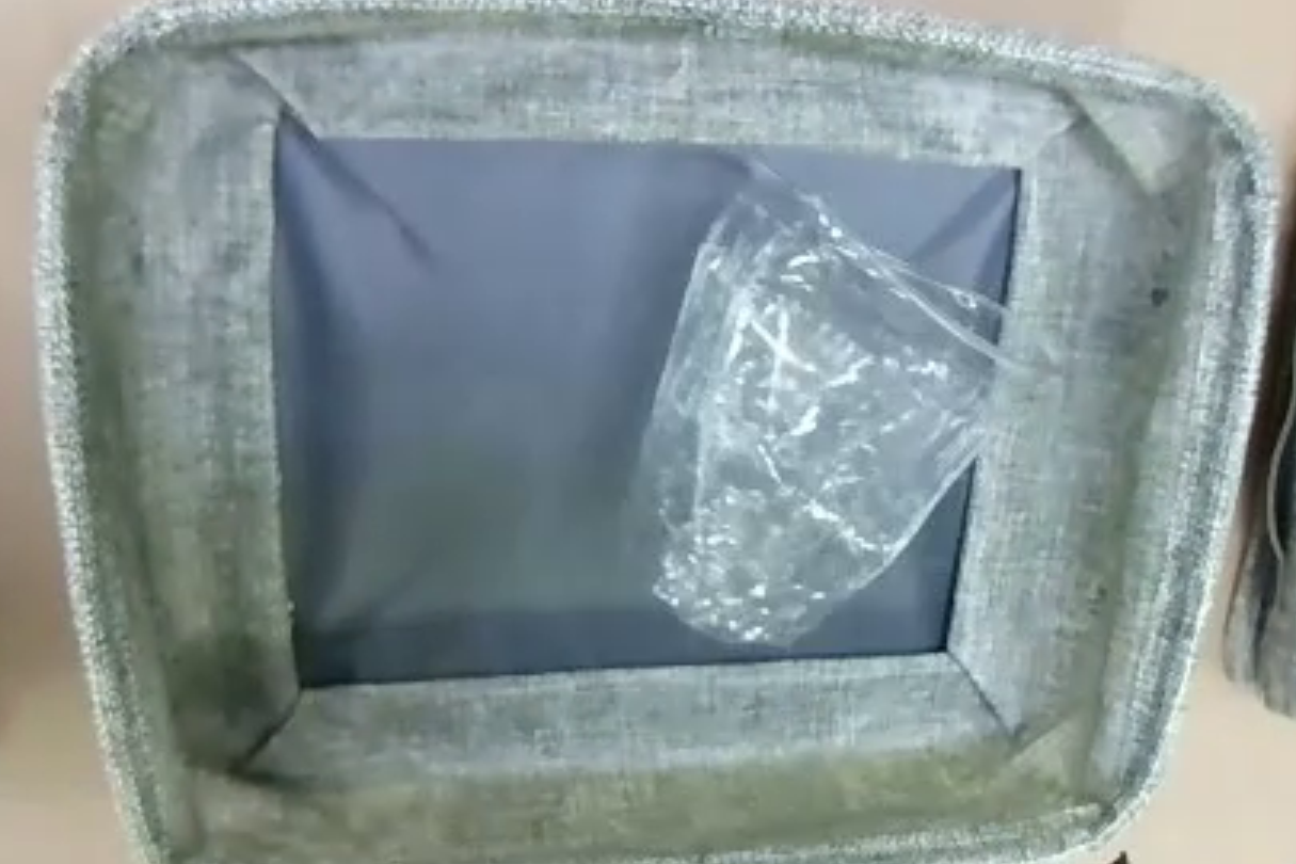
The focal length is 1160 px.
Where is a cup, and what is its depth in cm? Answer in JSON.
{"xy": [814, 404], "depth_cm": 32.8}
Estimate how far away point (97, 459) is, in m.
0.23
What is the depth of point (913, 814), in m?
0.34
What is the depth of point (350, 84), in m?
0.26
